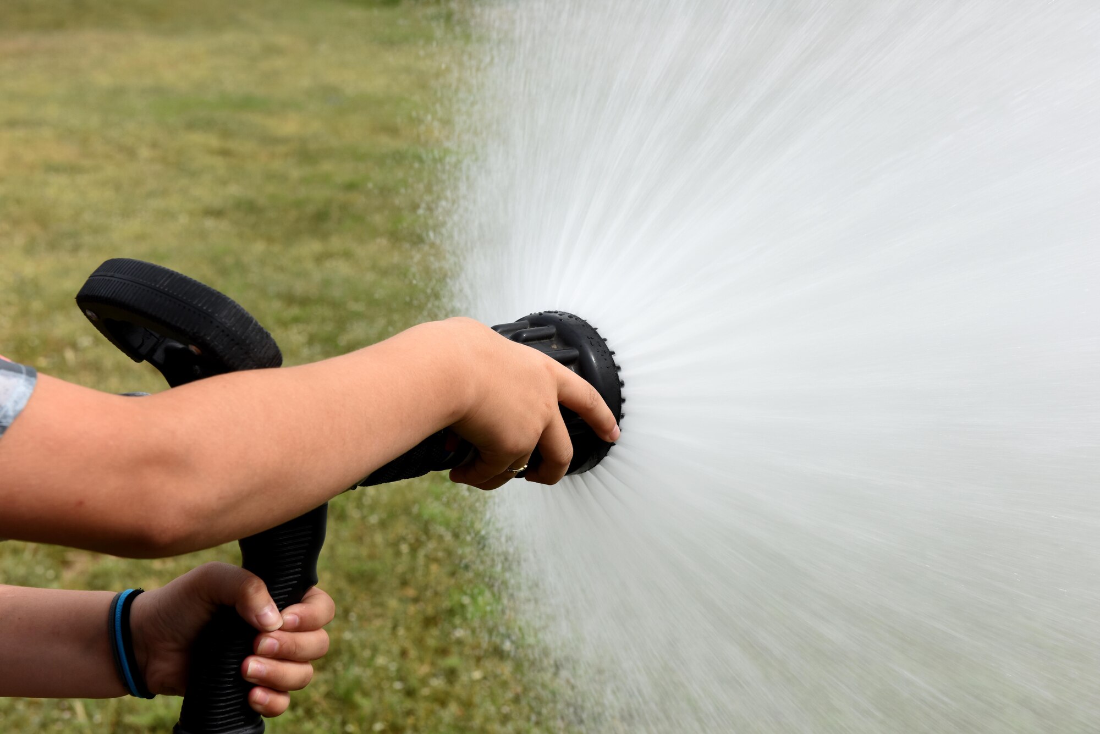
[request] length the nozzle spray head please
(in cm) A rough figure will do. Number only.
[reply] 8
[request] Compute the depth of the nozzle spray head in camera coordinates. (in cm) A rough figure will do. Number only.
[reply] 72
